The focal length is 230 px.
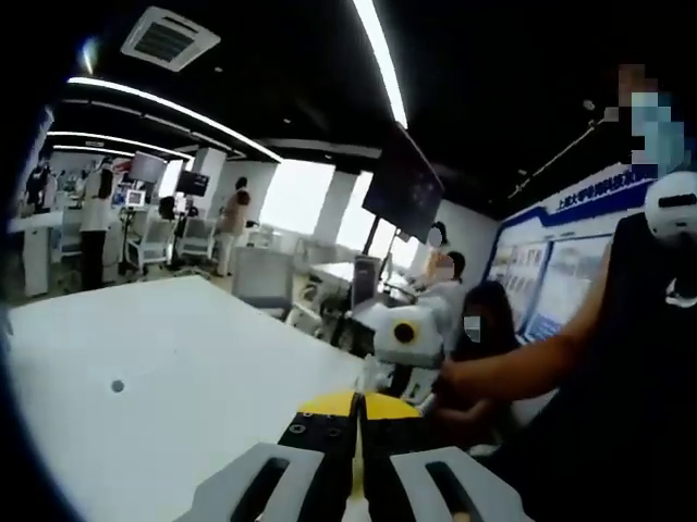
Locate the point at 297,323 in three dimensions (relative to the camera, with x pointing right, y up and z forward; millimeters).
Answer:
(-436, -282, 1566)

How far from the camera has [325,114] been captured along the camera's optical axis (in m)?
2.777

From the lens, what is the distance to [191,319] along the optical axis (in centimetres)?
63.5

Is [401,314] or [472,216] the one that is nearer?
[401,314]

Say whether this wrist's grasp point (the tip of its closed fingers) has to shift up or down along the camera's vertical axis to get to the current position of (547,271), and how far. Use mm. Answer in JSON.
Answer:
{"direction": "up", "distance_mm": 167}

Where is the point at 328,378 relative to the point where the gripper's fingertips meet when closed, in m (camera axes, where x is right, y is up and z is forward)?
(-0.091, -0.233, 0.516)

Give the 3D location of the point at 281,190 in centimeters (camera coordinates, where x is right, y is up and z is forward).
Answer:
(-183.2, 216.0, 486.7)

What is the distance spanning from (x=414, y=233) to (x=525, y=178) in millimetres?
2782

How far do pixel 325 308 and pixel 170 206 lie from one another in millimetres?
2036

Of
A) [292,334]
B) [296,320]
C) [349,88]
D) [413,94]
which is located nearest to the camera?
[292,334]

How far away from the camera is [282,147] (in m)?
3.928

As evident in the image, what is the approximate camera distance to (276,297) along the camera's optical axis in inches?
58.48

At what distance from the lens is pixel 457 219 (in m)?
3.953

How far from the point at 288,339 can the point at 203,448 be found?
0.527m

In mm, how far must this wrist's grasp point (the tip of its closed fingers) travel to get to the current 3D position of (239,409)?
442

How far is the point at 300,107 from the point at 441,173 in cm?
249.7

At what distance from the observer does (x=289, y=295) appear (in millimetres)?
1547

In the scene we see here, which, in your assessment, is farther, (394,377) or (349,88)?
(349,88)

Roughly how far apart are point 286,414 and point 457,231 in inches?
166.43

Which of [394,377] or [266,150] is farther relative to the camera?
[266,150]

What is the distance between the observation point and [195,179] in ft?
8.184

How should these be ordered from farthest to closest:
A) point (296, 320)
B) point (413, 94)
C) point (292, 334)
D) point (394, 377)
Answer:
1. point (413, 94)
2. point (296, 320)
3. point (292, 334)
4. point (394, 377)

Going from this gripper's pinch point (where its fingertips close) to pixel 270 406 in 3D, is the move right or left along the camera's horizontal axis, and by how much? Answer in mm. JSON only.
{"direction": "left", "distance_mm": 205}

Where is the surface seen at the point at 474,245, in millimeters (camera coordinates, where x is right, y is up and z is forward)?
(2106, 705, 3861)

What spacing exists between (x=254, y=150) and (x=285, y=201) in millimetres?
1768

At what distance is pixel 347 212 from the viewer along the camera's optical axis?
4580mm

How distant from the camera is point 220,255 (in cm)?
301.7
